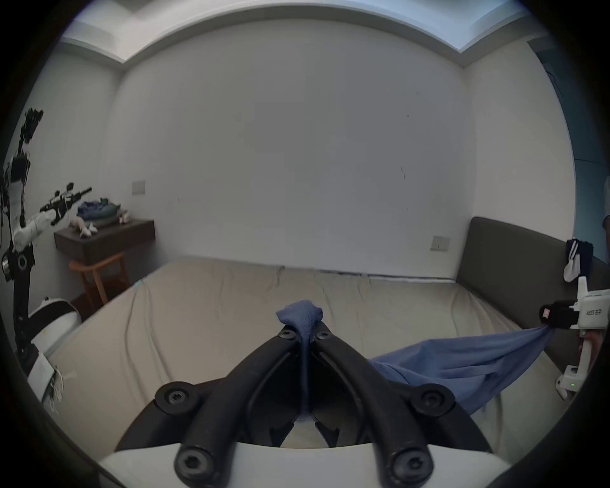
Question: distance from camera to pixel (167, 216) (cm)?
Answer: Estimated at 99.0 centimeters.

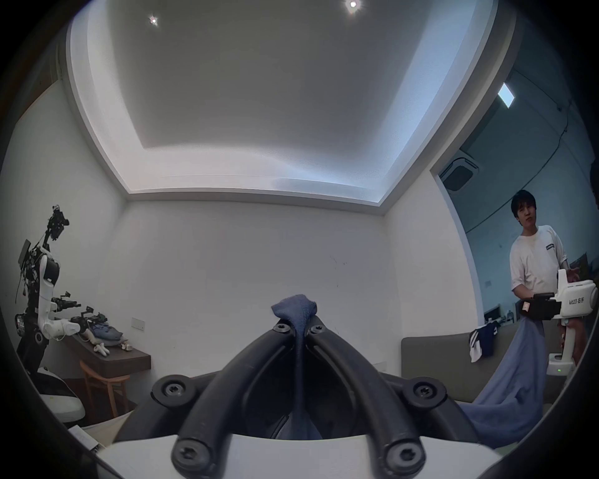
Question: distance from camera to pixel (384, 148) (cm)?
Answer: Estimated at 144.4 centimeters.

